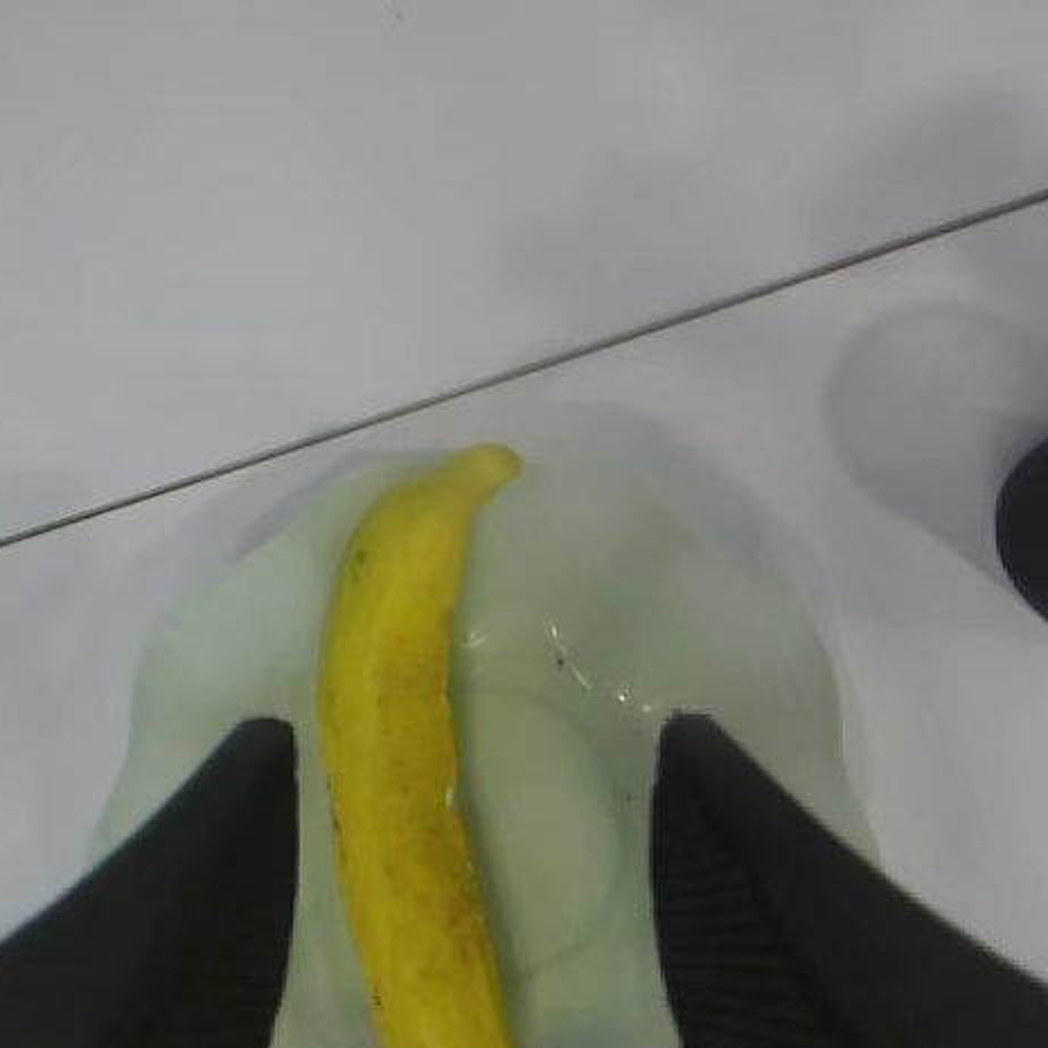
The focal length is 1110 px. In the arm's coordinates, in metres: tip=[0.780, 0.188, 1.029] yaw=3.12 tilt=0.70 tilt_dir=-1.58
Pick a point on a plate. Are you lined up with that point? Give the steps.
Plate: at (726, 656)
Going straight down, the gripper lands at: (472, 854)
Gap right in the picture ≈ 0.078 m
Gap up in the picture ≈ 0.058 m
Picture right, in the arm's axes = (cos(yaw), sin(yaw)) = (cos(3.12), sin(3.12)) = (-1.000, 0.022)
Picture up, in the arm's axes = (-sin(yaw), cos(yaw)) = (-0.022, -1.000)
Move = gap right × picture right + gap up × picture up = 0.078 × (-1.000, 0.022) + 0.058 × (-0.022, -1.000) = (-0.079, -0.056) m
Target = tip + move = (0.780, 0.188) + (-0.079, -0.056) = (0.701, 0.132) m
Length of the move = √((-0.079)² + (-0.056)²) = 0.097 m
Lined up (within 0.02 m)? 0.097 ≥ 0.02, so no
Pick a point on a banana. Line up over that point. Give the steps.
Banana: at (406, 767)
Going straight down, the gripper lands at: (472, 854)
Gap right in the picture ≈ -0.020 m
Gap up in the picture ≈ 0.024 m
Picture right, in the arm's axes = (cos(yaw), sin(yaw)) = (cos(3.12), sin(3.12)) = (-1.000, 0.022)
Picture up, in the arm's axes = (-sin(yaw), cos(yaw)) = (-0.022, -1.000)
Move = gap right × picture right + gap up × picture up = -0.020 × (-1.000, 0.022) + 0.024 × (-0.022, -1.000) = (0.019, -0.024) m
Target = tip + move = (0.780, 0.188) + (0.019, -0.024) = (0.799, 0.164) m
Length of the move = √(0.019² + (-0.024)²) = 0.031 m
Lined up before the move (within 0.02 m)? 0.031 ≥ 0.02, so no
